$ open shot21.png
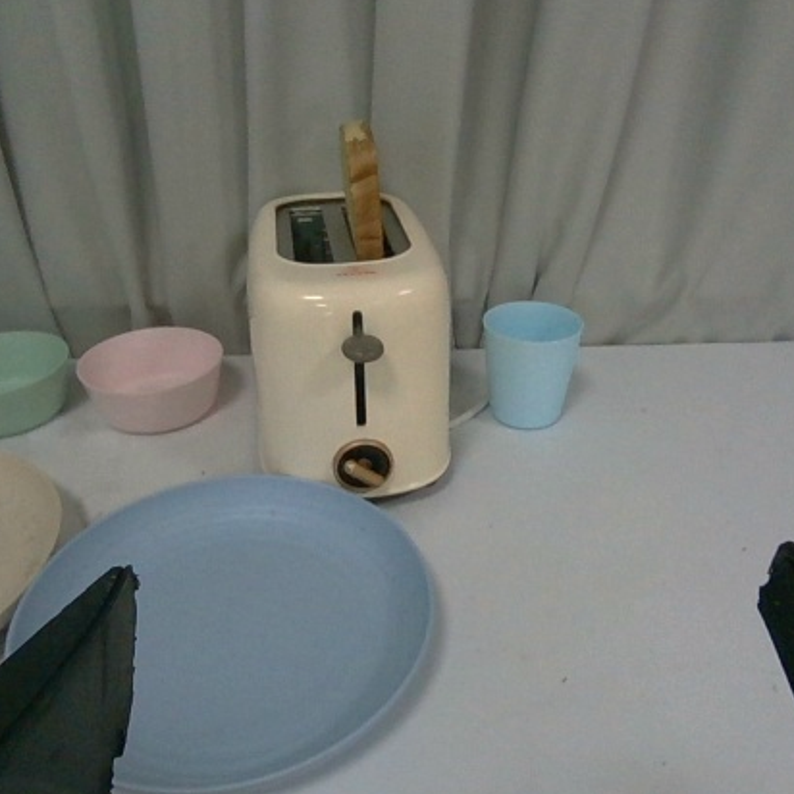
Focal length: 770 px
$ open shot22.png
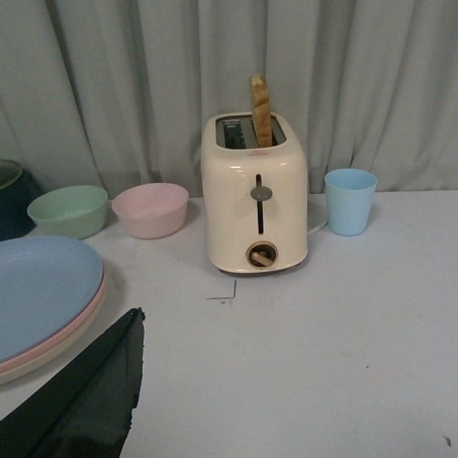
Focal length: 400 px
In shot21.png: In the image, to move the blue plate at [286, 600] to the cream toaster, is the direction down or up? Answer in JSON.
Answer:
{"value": "up"}
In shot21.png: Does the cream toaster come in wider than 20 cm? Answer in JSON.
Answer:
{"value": false}
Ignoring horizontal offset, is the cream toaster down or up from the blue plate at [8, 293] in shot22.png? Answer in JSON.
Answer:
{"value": "up"}
